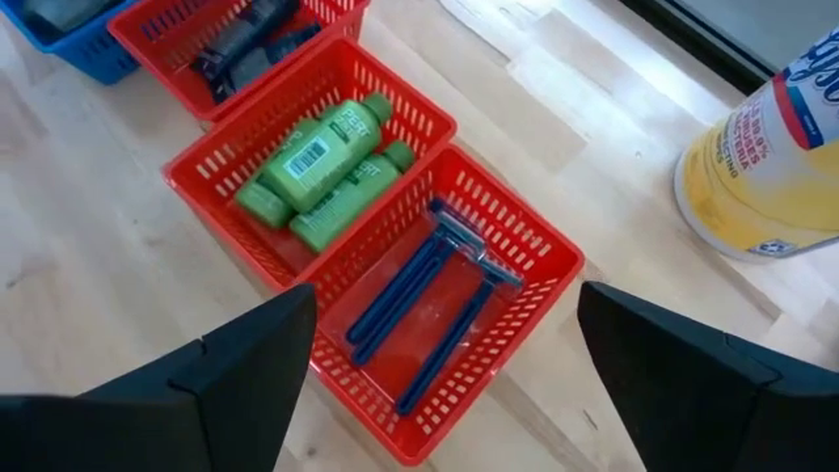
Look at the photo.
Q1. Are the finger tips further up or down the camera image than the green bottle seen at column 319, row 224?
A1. In the camera image, the finger tips appear further down.

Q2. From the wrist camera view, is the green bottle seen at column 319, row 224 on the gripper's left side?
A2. Yes.

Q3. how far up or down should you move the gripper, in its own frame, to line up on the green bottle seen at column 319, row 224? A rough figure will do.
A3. It's 0.03 m down in the gripper's frame.

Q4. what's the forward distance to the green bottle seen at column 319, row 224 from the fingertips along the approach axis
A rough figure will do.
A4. That'd be 0.17 m.

